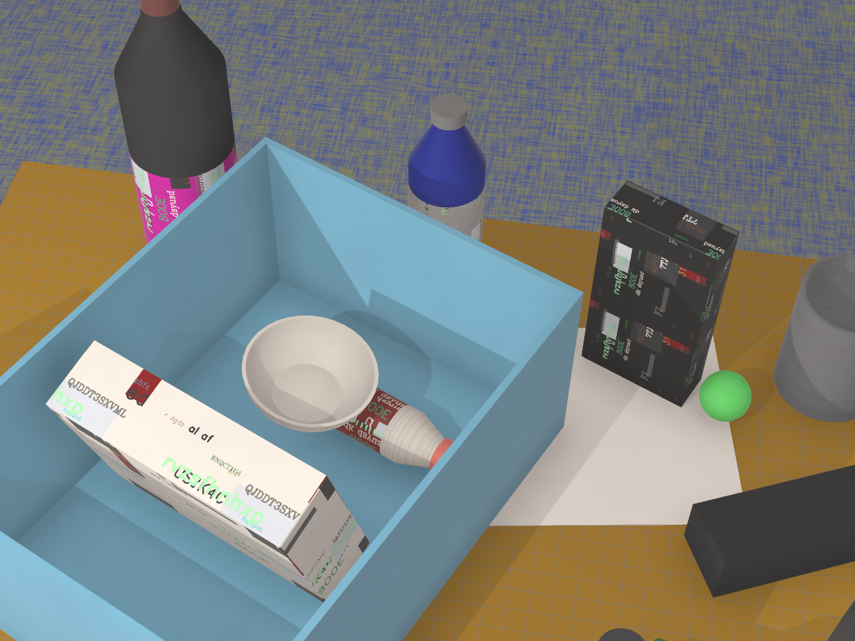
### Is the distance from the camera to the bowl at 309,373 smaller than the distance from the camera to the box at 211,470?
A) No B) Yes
A

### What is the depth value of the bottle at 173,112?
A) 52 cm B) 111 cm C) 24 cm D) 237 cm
B

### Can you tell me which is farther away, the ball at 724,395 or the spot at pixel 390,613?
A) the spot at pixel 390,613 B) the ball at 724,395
B

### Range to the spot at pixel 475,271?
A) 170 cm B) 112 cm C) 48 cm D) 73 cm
B

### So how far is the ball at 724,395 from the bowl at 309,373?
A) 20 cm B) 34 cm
B

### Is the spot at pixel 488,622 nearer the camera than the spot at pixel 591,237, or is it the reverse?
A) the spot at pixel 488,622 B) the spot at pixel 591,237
A

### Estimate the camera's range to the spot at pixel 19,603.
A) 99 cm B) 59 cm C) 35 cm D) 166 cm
A

